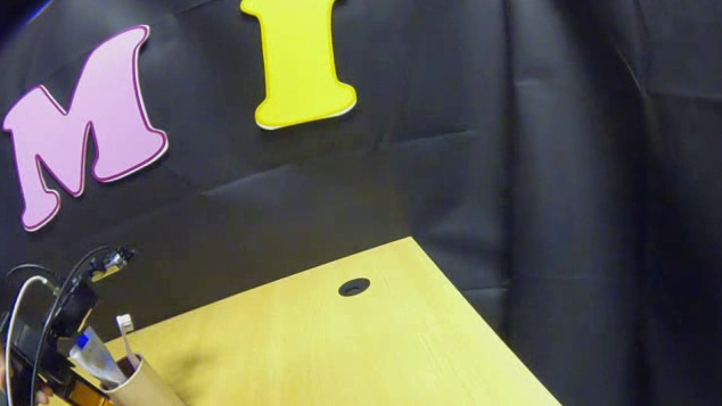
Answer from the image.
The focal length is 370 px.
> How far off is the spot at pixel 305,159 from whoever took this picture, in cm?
63.6
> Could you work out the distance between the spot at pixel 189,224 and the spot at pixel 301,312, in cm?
28.0
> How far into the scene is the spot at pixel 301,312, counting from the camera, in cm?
55.5
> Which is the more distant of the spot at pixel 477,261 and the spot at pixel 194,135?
spot at pixel 477,261
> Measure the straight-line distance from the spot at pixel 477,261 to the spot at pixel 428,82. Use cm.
41.2
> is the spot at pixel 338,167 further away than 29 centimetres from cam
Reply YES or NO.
YES
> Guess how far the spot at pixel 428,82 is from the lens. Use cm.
61.6
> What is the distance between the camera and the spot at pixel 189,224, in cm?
62.5
